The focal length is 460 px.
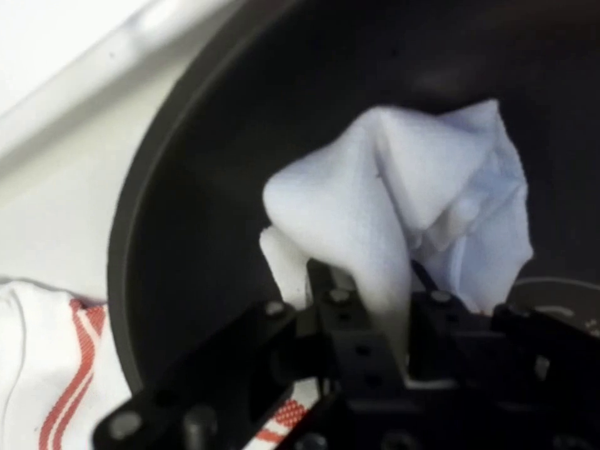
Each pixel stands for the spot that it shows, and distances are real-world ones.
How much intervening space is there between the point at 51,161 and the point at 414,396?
0.188 m

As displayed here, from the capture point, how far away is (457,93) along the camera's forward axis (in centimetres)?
15.4

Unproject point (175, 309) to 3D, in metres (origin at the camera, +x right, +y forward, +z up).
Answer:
(-0.050, 0.180, -0.034)

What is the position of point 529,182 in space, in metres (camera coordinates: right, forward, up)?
(0.078, 0.160, 0.014)

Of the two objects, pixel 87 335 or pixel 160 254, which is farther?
pixel 87 335

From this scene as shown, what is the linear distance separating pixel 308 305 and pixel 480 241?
0.061 metres

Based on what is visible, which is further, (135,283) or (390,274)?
(135,283)

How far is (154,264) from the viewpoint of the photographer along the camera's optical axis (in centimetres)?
16.4

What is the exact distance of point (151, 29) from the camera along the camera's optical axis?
5.55 inches

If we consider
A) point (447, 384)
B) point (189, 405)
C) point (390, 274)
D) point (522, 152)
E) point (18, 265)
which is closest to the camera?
point (189, 405)

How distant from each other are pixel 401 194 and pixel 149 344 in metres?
0.113

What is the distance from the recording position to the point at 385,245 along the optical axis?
133mm

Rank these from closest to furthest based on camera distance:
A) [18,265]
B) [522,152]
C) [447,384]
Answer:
[447,384] < [522,152] < [18,265]

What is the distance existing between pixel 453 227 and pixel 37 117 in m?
0.153

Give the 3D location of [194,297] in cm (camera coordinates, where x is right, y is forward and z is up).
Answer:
(-4.3, 18.3, -2.9)

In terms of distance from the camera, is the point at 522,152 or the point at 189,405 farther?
the point at 522,152

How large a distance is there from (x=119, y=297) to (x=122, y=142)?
6.7 cm

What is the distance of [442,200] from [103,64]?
117 millimetres

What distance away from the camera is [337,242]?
13.4 cm

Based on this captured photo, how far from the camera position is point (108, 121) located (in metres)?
0.184

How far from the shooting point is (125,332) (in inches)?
6.66

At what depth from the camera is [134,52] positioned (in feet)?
0.478

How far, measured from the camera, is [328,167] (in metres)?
0.137
